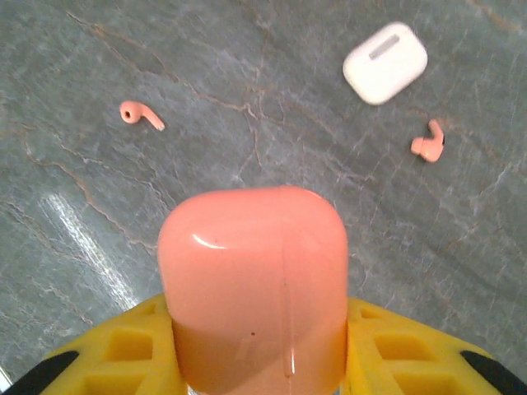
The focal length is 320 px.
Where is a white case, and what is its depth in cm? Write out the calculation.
Position in the image: (384, 62)
Opposite edges: (353, 88), (418, 39)
Size in pixels = sqrt((418 - 353)^2 + (88 - 39)^2) = 81 px
Physical size ≈ 5.9 cm
Distance = focal length * physical size / size in pixels = 320 * 5.9 / 81 = 23.3 cm
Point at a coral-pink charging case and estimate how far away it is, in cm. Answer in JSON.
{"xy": [251, 284], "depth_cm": 6.7}
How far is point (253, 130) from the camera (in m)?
0.239
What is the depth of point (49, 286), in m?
0.222
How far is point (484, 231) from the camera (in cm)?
24.4
